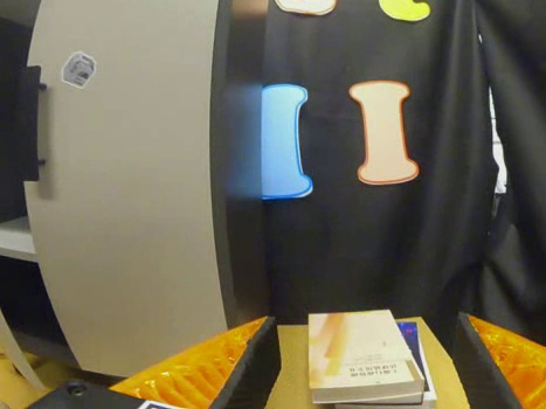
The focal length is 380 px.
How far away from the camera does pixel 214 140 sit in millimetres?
383

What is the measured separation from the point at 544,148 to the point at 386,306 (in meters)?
0.604

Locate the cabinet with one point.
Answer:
(241, 88)

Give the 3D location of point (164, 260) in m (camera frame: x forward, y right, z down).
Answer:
(0.405, -0.125, 0.072)

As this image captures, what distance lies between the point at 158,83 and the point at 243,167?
0.196 m

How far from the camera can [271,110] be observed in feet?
2.625

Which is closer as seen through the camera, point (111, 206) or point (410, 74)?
point (111, 206)

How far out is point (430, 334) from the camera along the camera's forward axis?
2.500 ft

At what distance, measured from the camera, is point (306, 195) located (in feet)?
2.841

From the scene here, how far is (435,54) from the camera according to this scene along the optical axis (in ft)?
2.879

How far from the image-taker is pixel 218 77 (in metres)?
0.367

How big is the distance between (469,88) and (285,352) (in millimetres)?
897

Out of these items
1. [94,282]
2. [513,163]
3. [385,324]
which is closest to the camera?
[94,282]

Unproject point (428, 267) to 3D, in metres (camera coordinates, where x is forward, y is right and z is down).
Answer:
(0.906, 0.399, 0.196)

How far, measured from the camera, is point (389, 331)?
24.78 inches

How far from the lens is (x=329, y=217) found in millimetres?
878

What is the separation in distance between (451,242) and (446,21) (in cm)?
73.0

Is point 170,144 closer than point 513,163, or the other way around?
point 170,144
